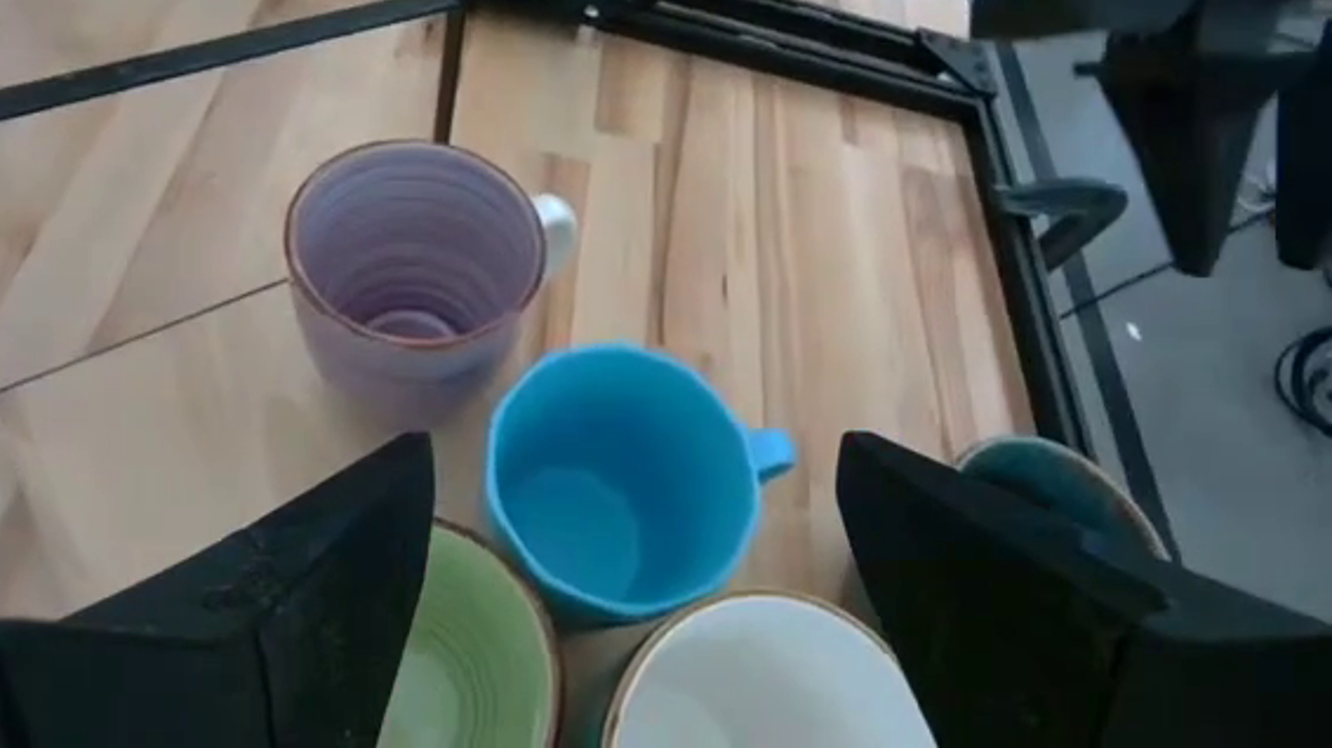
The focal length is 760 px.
Judged by distance to the camera, the white mug at (770, 678) versus the purple mug at (415, 266) is closer.
The photo shows the blue mug at (615, 478), relative to the purple mug at (415, 266), on the right.
Vertical direction of the purple mug at (415, 266) from the white mug at (770, 678) in the frame: up
To place the white mug at (770, 678) at the purple mug at (415, 266), the robot would have to move it horizontally to the left in the image.
With the blue mug at (615, 478) as reference, camera depth of the white mug at (770, 678): closer.
